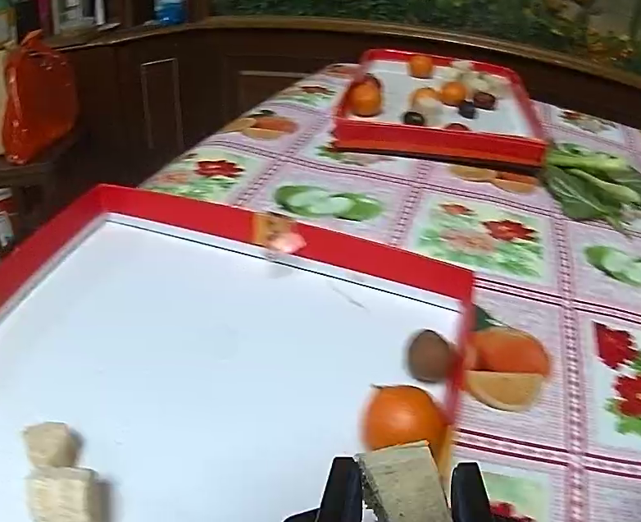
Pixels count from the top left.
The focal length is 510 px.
In the real scene, the point at column 265, row 502 and the point at column 50, row 147 are separated by 1381 mm, point to point.
The point at column 227, row 29 sits 1297 mm from the camera.
Measured from the camera, the farther of the point at column 370, row 443 and the point at column 470, row 385 is the point at column 470, row 385.
